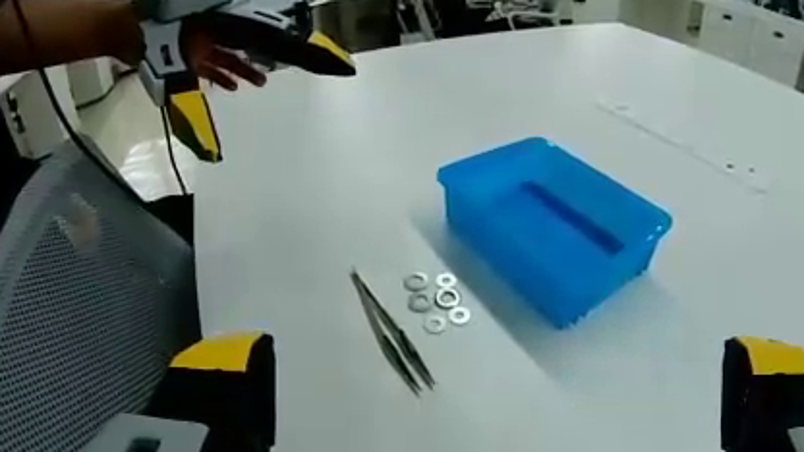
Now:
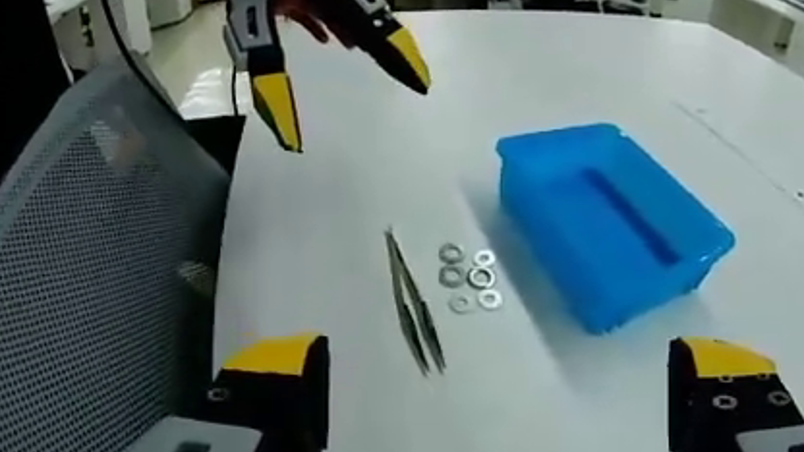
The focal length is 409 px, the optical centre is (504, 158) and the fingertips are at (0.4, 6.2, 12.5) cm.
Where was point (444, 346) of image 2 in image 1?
[429, 366]
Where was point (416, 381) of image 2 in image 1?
[408, 401]
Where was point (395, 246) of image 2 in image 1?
[362, 284]
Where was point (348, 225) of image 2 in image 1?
[313, 273]
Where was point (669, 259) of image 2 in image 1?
[615, 249]
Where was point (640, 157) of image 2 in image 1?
[571, 162]
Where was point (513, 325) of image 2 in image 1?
[485, 335]
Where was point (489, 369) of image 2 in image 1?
[472, 379]
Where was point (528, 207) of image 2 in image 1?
[477, 227]
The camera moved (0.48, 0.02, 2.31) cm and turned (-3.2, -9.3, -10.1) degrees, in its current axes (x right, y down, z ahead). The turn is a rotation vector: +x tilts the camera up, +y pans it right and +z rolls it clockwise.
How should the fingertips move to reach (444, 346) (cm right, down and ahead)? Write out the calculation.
In image 1: (429, 366)
Lens distortion: too large to triangulate
Estimated depth ~ 22.7 cm
Right of the camera ~ -3.6 cm
Down from the camera ~ 11.4 cm
Offset = (right, down, depth) - fingertips = (-3.6, 11.4, 22.7) - (0.4, 6.2, 12.5) = (-4.0, 5.2, 10.2) cm
Would the fingertips close on that exact spot? no
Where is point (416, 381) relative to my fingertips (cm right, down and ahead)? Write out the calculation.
In image 1: (408, 401)
Lens distortion: too large to triangulate
Estimated depth ~ 20.5 cm
Right of the camera ~ -5.0 cm
Down from the camera ~ 12.8 cm
Offset = (right, down, depth) - fingertips = (-5.0, 12.8, 20.5) - (0.4, 6.2, 12.5) = (-5.4, 6.6, 8.0) cm
Would the fingertips close on that exact spot? no
